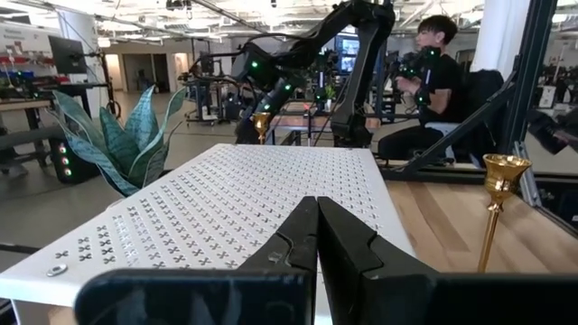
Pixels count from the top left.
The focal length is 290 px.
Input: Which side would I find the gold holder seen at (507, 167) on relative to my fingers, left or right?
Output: right
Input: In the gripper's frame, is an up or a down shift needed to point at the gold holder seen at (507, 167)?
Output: down
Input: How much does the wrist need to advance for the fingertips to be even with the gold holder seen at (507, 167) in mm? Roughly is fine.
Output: 115
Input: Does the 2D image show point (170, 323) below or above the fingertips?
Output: below
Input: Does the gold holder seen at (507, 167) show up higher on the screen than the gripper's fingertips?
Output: yes
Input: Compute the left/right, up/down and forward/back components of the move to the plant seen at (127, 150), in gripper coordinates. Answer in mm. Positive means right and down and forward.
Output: [-235, 62, 285]
